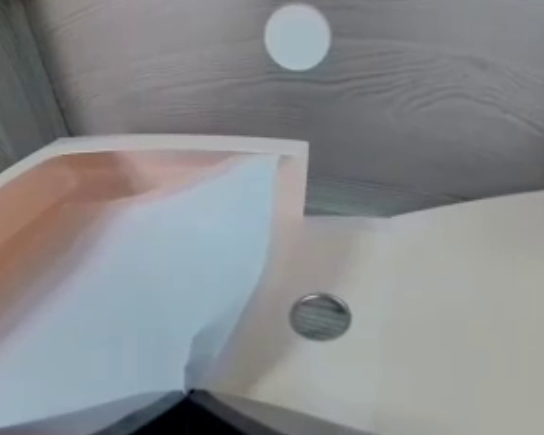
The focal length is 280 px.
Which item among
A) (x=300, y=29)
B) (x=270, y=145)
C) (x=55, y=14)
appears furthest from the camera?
(x=55, y=14)

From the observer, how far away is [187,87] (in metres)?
0.255

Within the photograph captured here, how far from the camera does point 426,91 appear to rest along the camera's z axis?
20.5 centimetres

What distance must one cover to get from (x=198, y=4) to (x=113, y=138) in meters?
0.132

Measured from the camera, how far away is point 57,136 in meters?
0.313

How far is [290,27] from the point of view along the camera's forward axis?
0.205 metres

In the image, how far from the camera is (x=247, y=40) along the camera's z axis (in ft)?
0.716

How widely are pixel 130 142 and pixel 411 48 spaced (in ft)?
0.701

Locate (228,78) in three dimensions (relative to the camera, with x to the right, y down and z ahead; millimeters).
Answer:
(-33, -123, 240)

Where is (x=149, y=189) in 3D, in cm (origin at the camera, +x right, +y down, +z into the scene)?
(-8.8, -2.2, 19.5)

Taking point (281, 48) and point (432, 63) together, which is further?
point (281, 48)

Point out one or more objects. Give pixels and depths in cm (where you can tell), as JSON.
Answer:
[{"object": "small metal disc", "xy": [320, 317]}, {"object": "white round cap", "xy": [296, 40], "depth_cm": 21.0}]

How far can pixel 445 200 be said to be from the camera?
245mm

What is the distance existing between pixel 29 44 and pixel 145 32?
0.588 feet

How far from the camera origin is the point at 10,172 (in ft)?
0.544

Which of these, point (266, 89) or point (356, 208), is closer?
point (266, 89)

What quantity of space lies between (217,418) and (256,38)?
250 mm

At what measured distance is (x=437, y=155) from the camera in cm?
22.8
